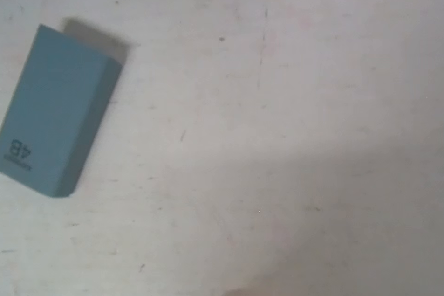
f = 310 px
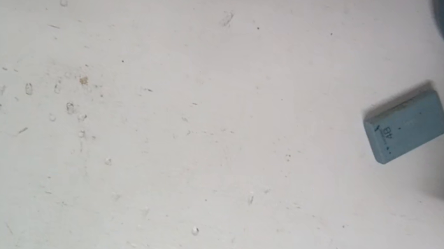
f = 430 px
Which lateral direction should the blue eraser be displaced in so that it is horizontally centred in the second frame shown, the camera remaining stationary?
Left
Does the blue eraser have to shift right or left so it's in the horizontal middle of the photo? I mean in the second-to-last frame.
Right
